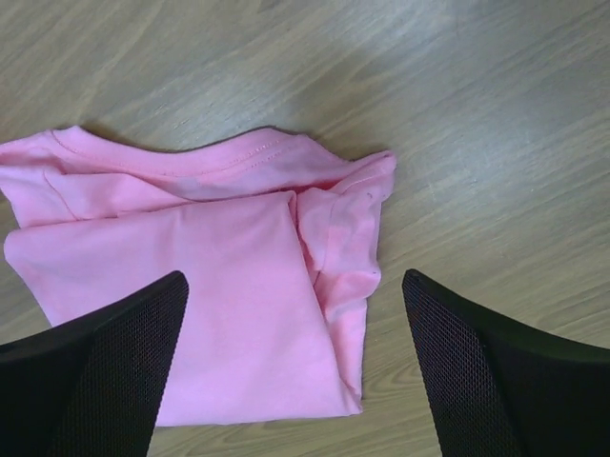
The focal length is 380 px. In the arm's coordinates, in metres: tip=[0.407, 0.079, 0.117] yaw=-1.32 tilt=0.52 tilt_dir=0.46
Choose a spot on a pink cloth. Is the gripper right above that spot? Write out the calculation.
Pink cloth: pixel (265, 219)
Where the gripper would land: (310, 225)
Gap right in the image ≈ -0.025 m
Gap up in the image ≈ 0.003 m
Image right, in the arm's axes = (cos(yaw), sin(yaw)) = (cos(-1.32), sin(-1.32)) = (0.248, -0.969)
Image up, in the arm's axes = (-sin(yaw), cos(yaw)) = (0.969, 0.248)
Move = gap right × image right + gap up × image up = -0.025 × (0.248, -0.969) + 0.003 × (0.969, 0.248) = (-0.003, 0.025) m
Goal = tip + move = (0.407, 0.079) + (-0.003, 0.025) = (0.404, 0.104) m
Distance to move = √((-0.003)² + 0.025²) = 0.025 m
Lined up (within 0.02 m)? 0.025 ≥ 0.02, so no
